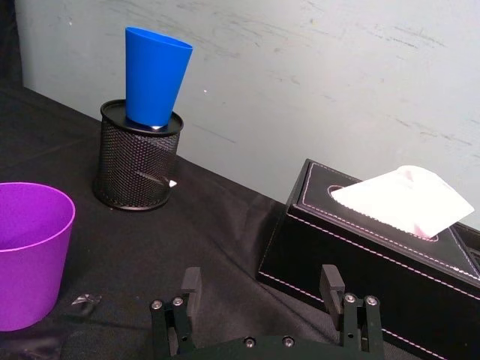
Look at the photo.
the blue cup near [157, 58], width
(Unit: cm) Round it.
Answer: Best guess: 5cm.
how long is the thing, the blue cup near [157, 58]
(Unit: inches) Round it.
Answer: It's 4in long.
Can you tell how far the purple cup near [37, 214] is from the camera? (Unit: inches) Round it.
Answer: 8in.
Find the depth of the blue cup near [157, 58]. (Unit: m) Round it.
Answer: Close to 0.26m.
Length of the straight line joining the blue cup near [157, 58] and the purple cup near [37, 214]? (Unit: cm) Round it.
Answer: Around 16cm.
